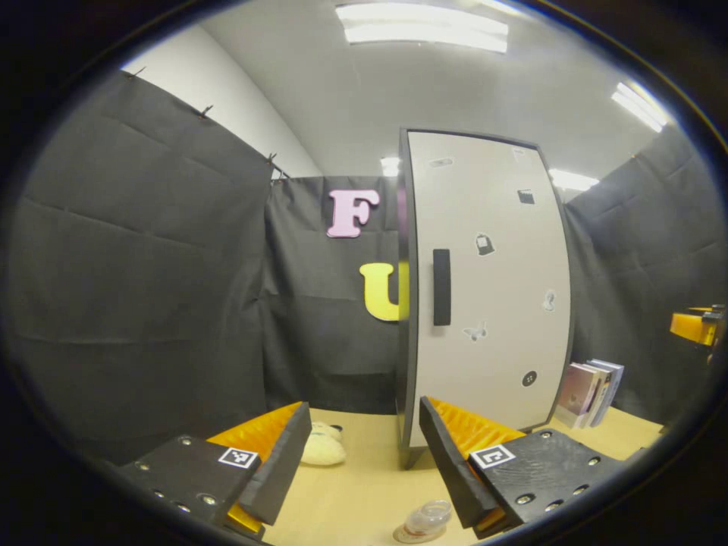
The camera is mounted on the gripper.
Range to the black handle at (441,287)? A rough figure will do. About 20 in
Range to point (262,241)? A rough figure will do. About 49 in
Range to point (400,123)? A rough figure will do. About 88 in
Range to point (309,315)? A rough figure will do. About 48 in
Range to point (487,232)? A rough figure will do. About 21 in
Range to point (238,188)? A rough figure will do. About 41 in
